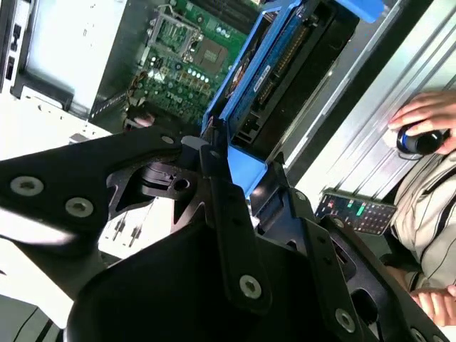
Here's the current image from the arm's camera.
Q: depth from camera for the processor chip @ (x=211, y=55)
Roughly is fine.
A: Approx. 17 inches.
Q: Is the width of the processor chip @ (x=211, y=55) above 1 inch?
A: Yes.
